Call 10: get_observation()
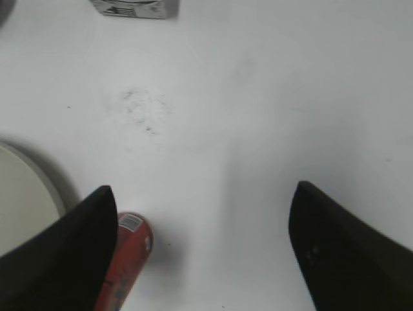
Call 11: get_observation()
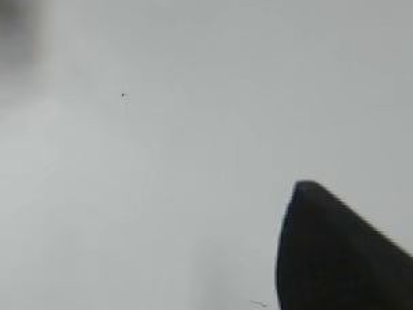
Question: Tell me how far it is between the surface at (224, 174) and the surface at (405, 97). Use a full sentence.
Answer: In the real scene, the surface at (224, 174) and the surface at (405, 97) are separated by 91 mm, point to point.

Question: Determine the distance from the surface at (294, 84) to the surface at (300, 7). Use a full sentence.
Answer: The Euclidean distance from the surface at (294, 84) to the surface at (300, 7) measures 40 mm.

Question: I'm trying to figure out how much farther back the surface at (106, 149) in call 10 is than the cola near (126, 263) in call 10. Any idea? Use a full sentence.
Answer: Measured from the camera, the surface at (106, 149) in call 10 sits behind the cola near (126, 263) in call 10 by 65 mm.

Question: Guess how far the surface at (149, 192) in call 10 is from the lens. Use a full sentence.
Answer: The surface at (149, 192) in call 10 sits 321 mm from the camera.

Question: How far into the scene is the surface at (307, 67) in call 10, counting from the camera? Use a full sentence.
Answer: The estimated depth of the surface at (307, 67) in call 10 from the camera is 312 mm.

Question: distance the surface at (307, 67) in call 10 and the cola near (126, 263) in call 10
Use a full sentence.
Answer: Between the surface at (307, 67) in call 10 and the cola near (126, 263) in call 10, the distance is 242 mm.

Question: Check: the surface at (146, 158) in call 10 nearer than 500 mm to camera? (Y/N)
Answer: Y.

